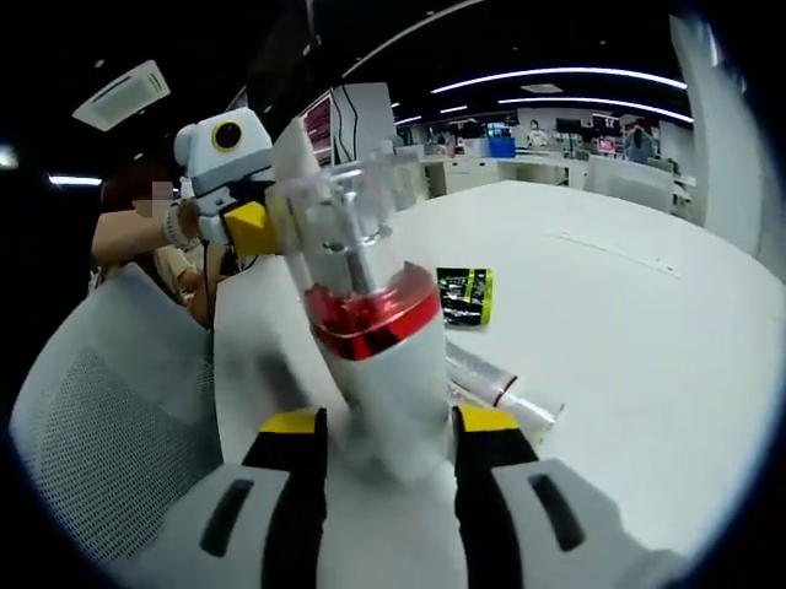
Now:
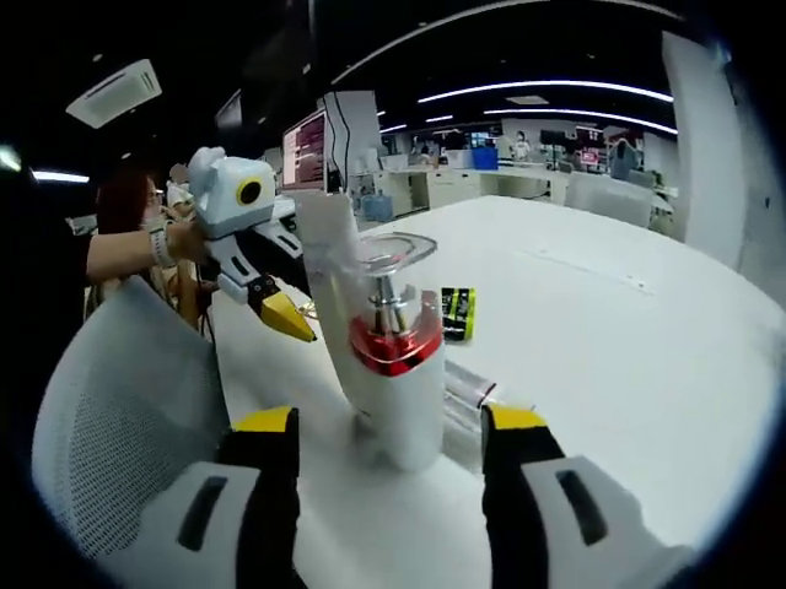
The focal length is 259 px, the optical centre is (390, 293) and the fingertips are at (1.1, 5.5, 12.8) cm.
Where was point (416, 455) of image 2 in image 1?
[414, 464]
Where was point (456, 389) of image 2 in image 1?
[466, 382]
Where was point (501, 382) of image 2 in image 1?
[522, 374]
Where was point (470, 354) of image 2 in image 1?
[487, 341]
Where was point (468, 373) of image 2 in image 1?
[484, 364]
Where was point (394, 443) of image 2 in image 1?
[385, 445]
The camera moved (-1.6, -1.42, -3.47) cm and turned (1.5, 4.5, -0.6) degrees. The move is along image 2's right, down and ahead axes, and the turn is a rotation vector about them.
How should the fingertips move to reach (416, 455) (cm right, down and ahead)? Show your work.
Same point in image 1: (414, 464)
Lens distortion: too large to triangulate
Depth ≈ 15.0 cm
Right of the camera ≈ 1.8 cm
Down from the camera ≈ 11.0 cm
Offset = (right, down, depth) - fingertips = (1.8, 11.0, 15.0) - (1.1, 5.5, 12.8) = (0.7, 5.5, 2.2) cm
Between the fingers? no
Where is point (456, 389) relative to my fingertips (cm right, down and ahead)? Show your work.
Same point in image 1: (466, 382)
Lens distortion: small
With the camera's turn undone = (466, 382) rotated by (-1.5, -4.5, 0.6) degrees = (444, 389)
Shift in x = 444 - 456 = -12 px
Pixels from centre = 444 - 390 = 54 px
Depth = (focal length × move right - pixels from centre × move ahead) / shift = (259 × (-1.6) - 54 × (-3.47)) / (-12) = (-414.4 - (-187.38)) / (-12) = -227.02 / (-12) = 18.9 cm
Right of the camera ≈ 5.2 cm
Down from the camera ≈ 7.5 cm
Offset = (right, down, depth) - fingertips = (5.2, 7.5, 18.9) - (1.1, 5.5, 12.8) = (4.1, 2.0, 6.1) cm
Between the fingers? no
